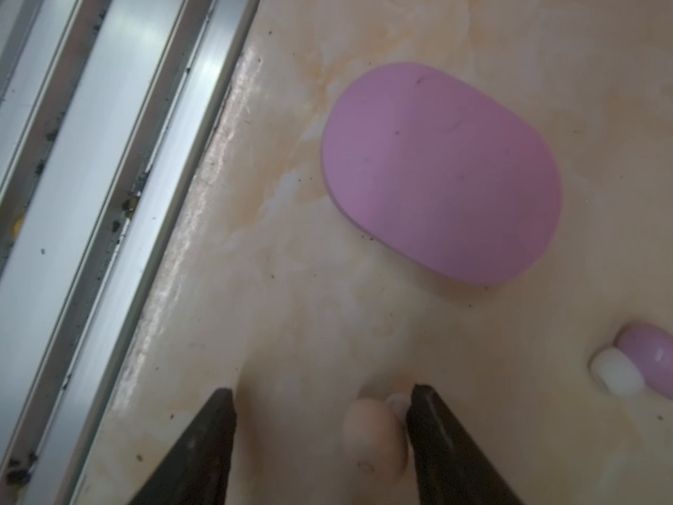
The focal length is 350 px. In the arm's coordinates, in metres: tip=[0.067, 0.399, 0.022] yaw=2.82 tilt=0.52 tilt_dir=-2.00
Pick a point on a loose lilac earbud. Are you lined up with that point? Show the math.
Loose lilac earbud: at (656, 362)
Where the gripper would land: (319, 394)
Gap right in the picture ≈ 0.091 m
Gap up in the picture ≈ 0.012 m
Picture right, in the arm's axes = (cos(yaw), sin(yaw)) = (cos(2.82), sin(2.82)) = (-0.949, 0.316)
Picture up, in the arm's axes = (-sin(yaw), cos(yaw)) = (-0.316, -0.949)
Move = gap right × picture right + gap up × picture up = 0.091 × (-0.949, 0.316) + 0.012 × (-0.316, -0.949) = (-0.090, 0.017) m
New position = tip + move = (0.067, 0.399) + (-0.090, 0.017) = (-0.023, 0.416) m
Distance to move = √((-0.090)² + 0.017²) = 0.092 m
Lined up (within 0.02 m)? 0.092 ≥ 0.02, so no
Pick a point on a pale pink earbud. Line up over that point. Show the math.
Pale pink earbud: at (375, 436)
Where the gripper would land: (319, 394)
Gap right in the picture ≈ 0.015 m
Gap up in the picture ≈ -0.006 m
Picture right, in the arm's axes = (cos(yaw), sin(yaw)) = (cos(2.82), sin(2.82)) = (-0.949, 0.316)
Picture up, in the arm's axes = (-sin(yaw), cos(yaw)) = (-0.316, -0.949)
Move = gap right × picture right + gap up × picture up = 0.015 × (-0.949, 0.316) + (-0.006) × (-0.316, -0.949) = (-0.012, 0.010) m
New position = tip + move = (0.067, 0.399) + (-0.012, 0.010) = (0.055, 0.409) m
Distance to move = √((-0.012)² + 0.010²) = 0.016 m
Lined up to begin with (within 0.02 m)? 0.016 < 0.02, so yes
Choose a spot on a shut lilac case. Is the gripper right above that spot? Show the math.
Shut lilac case: at (439, 171)
Where the gripper would land: (319, 394)
Gap right in the picture ≈ 0.026 m
Gap up in the picture ≈ 0.058 m
Picture right, in the arm's axes = (cos(yaw), sin(yaw)) = (cos(2.82), sin(2.82)) = (-0.949, 0.316)
Picture up, in the arm's axes = (-sin(yaw), cos(yaw)) = (-0.316, -0.949)
Move = gap right × picture right + gap up × picture up = 0.026 × (-0.949, 0.316) + 0.058 × (-0.316, -0.949) = (-0.043, -0.047) m
New position = tip + move = (0.067, 0.399) + (-0.043, -0.047) = (0.024, 0.352) m
Distance to move = √((-0.043)² + (-0.047)²) = 0.064 m
Lined up (within 0.02 m)? 0.064 ≥ 0.02, so no
